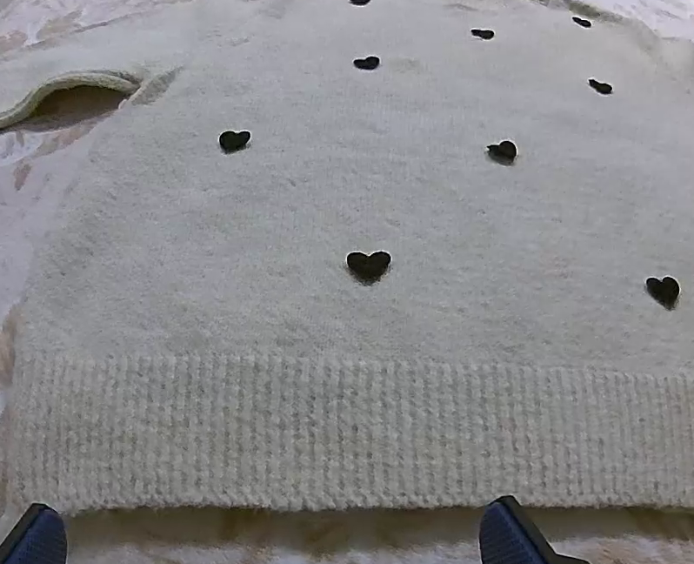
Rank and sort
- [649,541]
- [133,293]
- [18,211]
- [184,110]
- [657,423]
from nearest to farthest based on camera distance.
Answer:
[649,541] → [657,423] → [133,293] → [18,211] → [184,110]

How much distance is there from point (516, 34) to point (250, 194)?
30.6 centimetres

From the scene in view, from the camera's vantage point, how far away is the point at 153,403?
21.5 centimetres

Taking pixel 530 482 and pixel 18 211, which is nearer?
pixel 530 482

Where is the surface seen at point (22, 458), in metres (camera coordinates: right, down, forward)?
(-0.142, 0.074, 0.195)

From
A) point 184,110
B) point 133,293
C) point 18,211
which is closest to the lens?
point 133,293

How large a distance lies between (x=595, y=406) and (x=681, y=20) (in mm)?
635

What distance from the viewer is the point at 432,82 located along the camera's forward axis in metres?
0.37

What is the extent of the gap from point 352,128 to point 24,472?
27.1cm

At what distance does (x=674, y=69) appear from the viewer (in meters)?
0.42

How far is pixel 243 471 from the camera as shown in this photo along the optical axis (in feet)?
0.65

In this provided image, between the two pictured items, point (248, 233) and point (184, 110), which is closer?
point (248, 233)

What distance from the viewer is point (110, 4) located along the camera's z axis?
531 millimetres

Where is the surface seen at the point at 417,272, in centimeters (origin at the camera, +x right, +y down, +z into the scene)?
(3.4, -0.5, 26.1)

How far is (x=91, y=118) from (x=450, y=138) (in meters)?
0.26

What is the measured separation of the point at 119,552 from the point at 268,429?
0.258ft

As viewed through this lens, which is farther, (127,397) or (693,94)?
(693,94)

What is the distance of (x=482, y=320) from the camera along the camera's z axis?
24.3 cm

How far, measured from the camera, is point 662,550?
17.6cm

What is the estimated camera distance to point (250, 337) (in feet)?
0.78

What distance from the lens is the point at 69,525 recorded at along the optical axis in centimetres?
18.1

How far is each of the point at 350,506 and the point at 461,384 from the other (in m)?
0.07

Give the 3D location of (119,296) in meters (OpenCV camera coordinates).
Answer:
(-0.113, 0.005, 0.252)
